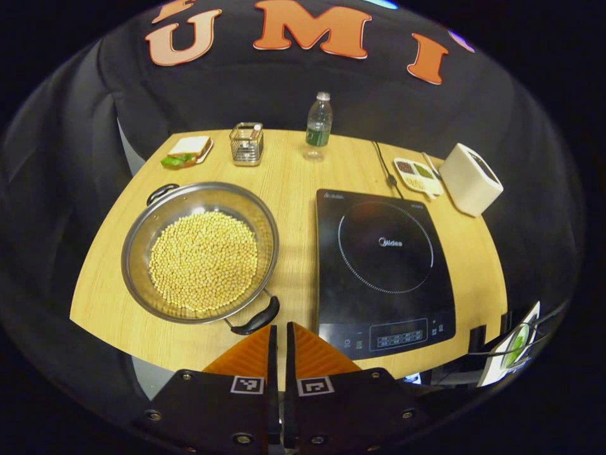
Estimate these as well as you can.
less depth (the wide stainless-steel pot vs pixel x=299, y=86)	the wide stainless-steel pot
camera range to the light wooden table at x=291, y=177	47.1cm
